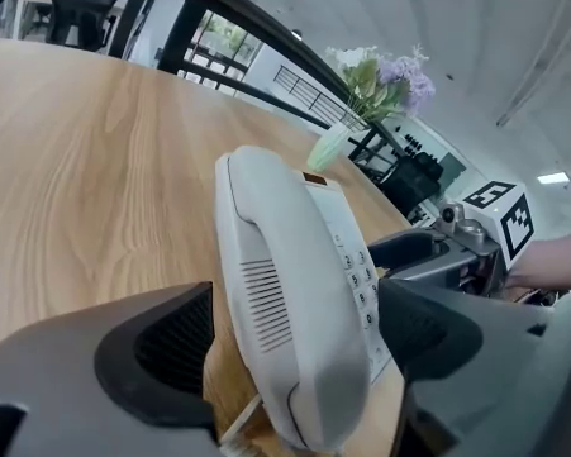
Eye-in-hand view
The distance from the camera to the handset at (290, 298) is 93 millimetres.
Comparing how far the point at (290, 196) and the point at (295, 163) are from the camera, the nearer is the point at (290, 196).
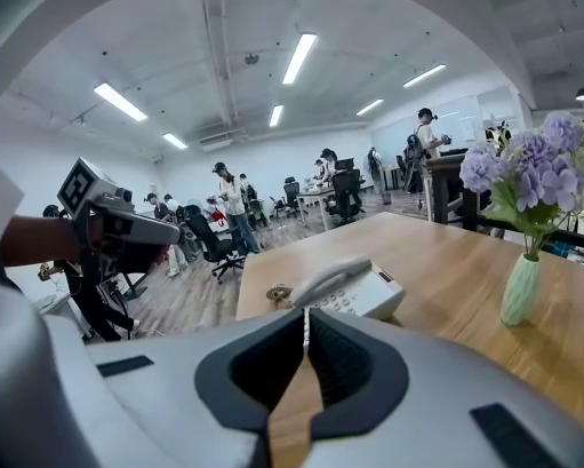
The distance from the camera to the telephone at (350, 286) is 341 millimetres.
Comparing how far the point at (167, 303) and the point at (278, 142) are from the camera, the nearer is the point at (167, 303).
